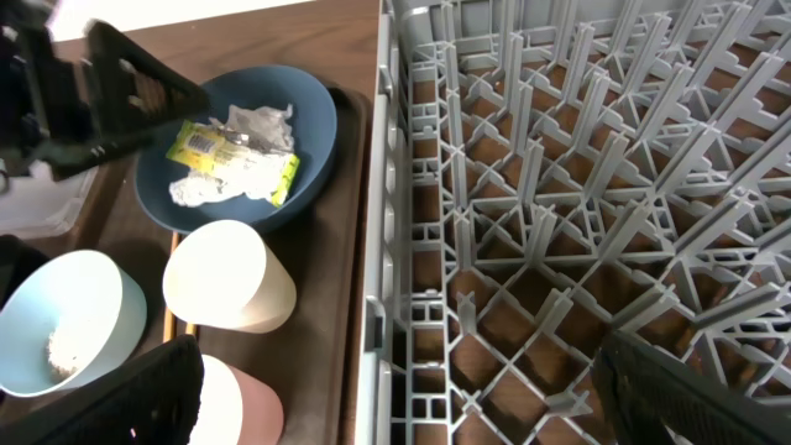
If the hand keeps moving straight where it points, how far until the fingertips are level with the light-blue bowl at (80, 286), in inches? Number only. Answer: 9.1
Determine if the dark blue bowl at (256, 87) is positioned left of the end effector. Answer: Yes.
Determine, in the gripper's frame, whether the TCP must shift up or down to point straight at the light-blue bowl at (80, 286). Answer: down
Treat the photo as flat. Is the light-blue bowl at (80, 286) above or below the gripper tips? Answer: Above.
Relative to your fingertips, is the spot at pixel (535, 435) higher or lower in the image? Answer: Lower.
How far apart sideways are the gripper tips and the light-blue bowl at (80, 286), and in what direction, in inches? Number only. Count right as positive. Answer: -11.2
